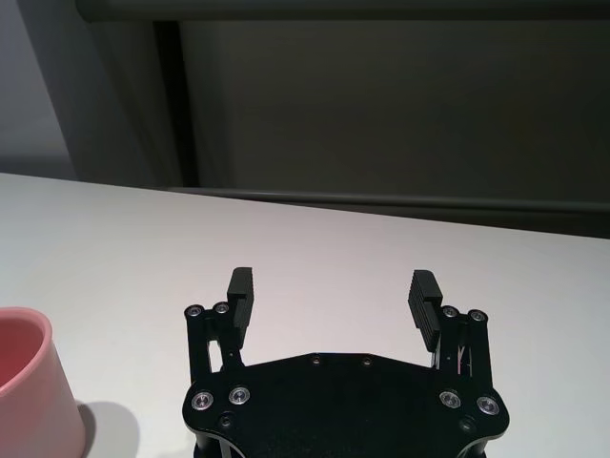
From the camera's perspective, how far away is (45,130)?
582 millimetres

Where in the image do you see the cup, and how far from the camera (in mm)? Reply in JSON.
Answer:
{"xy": [28, 382], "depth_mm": 164}

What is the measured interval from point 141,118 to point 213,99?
0.564 ft

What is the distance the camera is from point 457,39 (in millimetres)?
769

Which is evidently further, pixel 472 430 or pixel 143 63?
pixel 143 63

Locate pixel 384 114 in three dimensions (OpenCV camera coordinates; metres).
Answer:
(0.178, -0.274, 0.862)

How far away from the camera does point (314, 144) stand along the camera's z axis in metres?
0.918

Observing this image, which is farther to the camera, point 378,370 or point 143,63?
point 143,63

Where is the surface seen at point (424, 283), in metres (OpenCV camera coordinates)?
(0.051, 0.022, 0.162)

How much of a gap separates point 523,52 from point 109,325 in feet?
2.914

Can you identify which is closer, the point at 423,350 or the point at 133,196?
the point at 423,350

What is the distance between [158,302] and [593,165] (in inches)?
39.33

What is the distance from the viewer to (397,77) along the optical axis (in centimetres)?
81.8

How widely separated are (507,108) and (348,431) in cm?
91.3

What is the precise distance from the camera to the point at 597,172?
0.884m

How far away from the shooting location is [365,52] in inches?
31.45

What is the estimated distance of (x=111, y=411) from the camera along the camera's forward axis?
0.778 feet

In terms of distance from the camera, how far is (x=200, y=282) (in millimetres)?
349
